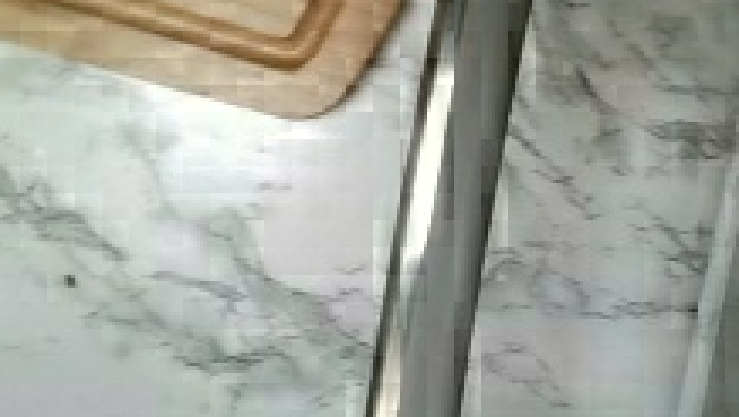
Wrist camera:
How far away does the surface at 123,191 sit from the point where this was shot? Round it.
The camera is 35 cm from the surface at 123,191.
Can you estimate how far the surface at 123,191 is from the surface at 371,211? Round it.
Looks like 8 cm.
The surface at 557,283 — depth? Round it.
Roughly 36 cm from the viewpoint.
